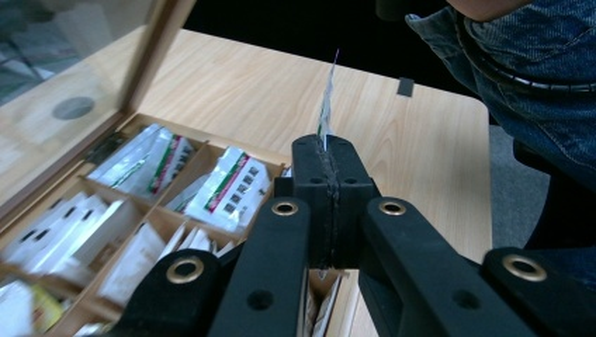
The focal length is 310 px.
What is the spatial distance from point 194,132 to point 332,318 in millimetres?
184

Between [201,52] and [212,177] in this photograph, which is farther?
[201,52]

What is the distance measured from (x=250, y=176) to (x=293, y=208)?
0.163 m

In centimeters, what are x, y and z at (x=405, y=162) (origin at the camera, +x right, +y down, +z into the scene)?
(12.5, -0.8, 35.4)

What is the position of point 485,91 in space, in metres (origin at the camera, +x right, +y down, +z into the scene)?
(0.144, -0.059, 0.233)

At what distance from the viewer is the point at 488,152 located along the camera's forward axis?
0.372m

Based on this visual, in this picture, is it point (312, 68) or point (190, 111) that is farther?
point (312, 68)

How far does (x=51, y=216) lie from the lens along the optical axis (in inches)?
8.46

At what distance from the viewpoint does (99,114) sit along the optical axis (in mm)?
231

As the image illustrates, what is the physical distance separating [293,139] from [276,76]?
138 mm

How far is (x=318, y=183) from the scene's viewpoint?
92mm

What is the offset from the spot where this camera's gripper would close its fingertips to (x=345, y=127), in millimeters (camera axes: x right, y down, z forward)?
(50, -55, 279)

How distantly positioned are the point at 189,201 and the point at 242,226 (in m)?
0.054

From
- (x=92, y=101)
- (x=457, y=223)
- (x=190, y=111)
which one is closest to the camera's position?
(x=92, y=101)

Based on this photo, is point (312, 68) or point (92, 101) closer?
point (92, 101)

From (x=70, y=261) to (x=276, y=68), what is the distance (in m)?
0.373

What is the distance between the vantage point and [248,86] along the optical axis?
1.451 ft

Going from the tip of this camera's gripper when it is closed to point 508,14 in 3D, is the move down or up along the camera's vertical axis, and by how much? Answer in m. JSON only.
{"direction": "up", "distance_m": 0.096}

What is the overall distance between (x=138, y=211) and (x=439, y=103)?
0.399 meters

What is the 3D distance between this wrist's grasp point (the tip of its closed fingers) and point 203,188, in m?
0.136

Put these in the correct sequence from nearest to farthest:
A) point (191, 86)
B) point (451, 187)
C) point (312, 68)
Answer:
point (451, 187) < point (191, 86) < point (312, 68)

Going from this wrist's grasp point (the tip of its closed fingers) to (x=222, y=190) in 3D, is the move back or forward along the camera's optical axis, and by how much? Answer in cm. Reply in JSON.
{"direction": "forward", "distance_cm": 11.4}

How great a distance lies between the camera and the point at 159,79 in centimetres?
44.6

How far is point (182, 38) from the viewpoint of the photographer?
1.728 feet

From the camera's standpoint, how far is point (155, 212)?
8.43 inches

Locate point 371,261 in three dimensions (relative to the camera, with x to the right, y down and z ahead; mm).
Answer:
(20, 25, 82)

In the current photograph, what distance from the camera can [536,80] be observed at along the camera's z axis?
0.203 meters
